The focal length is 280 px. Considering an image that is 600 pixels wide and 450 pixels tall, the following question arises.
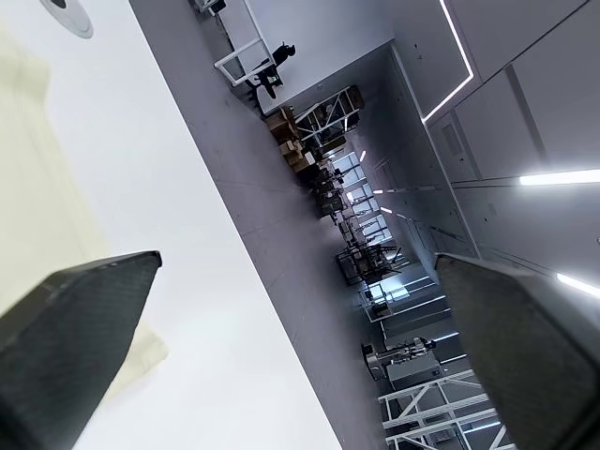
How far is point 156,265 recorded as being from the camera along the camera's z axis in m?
0.095

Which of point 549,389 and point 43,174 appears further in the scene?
point 43,174

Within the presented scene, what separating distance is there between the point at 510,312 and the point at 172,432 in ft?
0.716

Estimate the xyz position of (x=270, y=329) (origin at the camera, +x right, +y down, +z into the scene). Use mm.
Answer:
(-37, 114, 366)

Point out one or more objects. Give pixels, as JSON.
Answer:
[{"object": "shirt", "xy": [37, 217]}]

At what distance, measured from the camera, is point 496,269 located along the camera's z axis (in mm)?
67

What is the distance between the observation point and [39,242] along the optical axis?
0.547ft

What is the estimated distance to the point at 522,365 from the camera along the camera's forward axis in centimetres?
6.1

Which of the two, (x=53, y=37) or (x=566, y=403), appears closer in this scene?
(x=566, y=403)

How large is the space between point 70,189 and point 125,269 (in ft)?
0.565

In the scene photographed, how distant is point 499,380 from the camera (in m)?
0.068

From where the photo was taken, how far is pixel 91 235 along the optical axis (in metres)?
0.199

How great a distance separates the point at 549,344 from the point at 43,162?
0.266m

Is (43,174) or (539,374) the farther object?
(43,174)

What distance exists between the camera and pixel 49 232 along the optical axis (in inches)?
6.86

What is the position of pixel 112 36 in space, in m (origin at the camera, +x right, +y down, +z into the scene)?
(-0.210, -0.231, 0.318)

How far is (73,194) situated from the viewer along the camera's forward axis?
0.653ft
